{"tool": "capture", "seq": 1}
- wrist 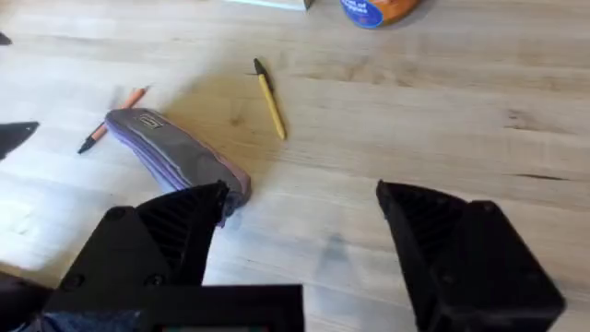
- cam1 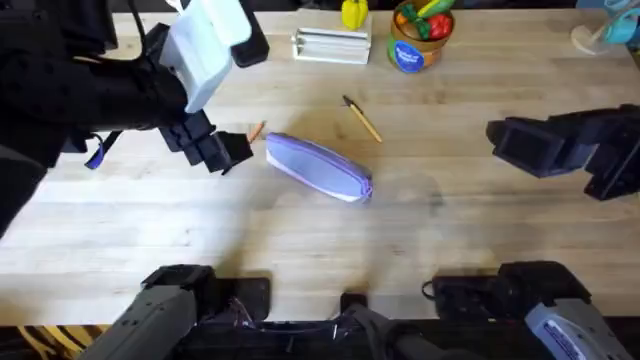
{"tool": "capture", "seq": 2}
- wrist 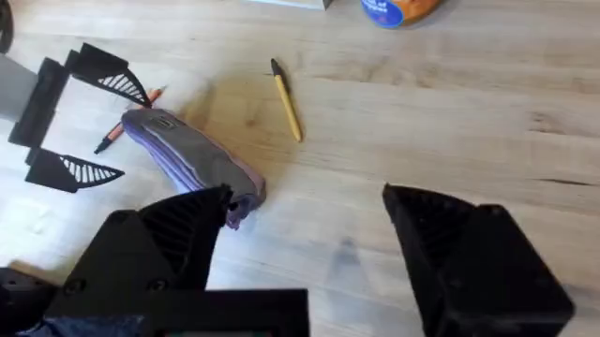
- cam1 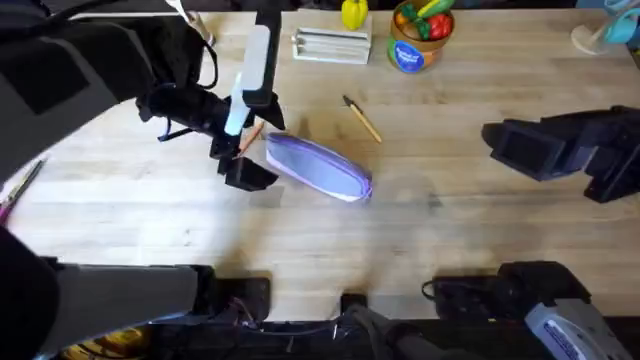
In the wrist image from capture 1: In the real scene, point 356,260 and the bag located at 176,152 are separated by 25.7 centimeters, point to point.
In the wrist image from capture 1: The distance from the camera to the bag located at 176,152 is 41.3 centimeters.
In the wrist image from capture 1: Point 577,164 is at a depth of 39.3 centimeters.
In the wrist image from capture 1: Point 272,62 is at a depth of 53.0 centimeters.
